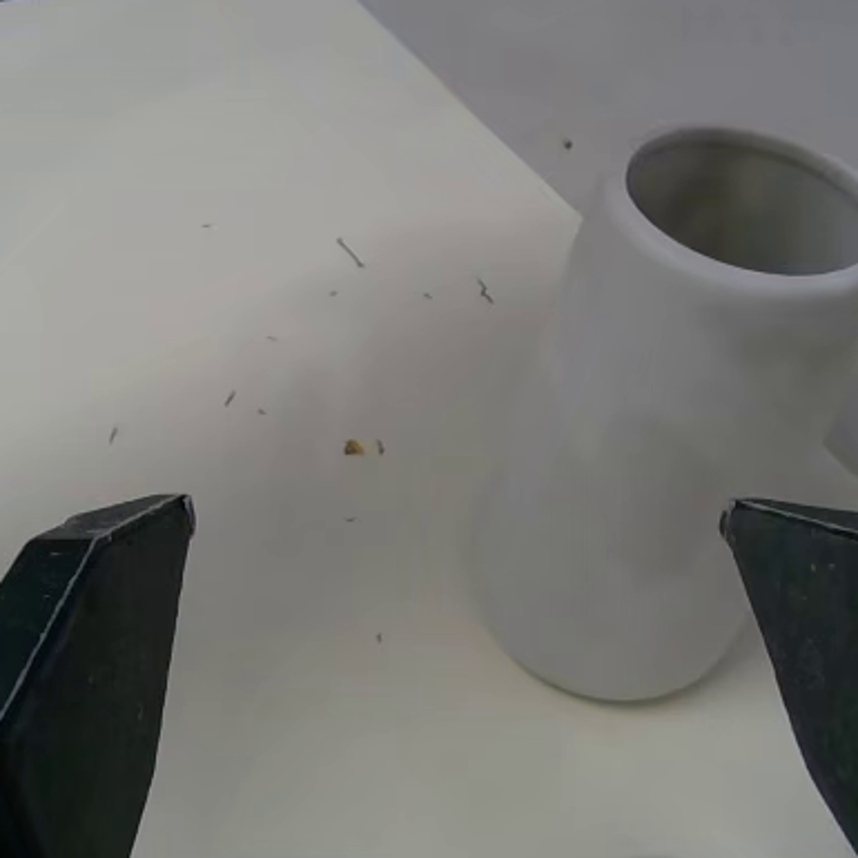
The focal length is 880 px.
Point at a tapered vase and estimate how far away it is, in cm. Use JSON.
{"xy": [685, 415], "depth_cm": 18.4}
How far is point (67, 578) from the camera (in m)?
0.07
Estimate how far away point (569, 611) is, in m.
0.23
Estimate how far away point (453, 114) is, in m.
0.48
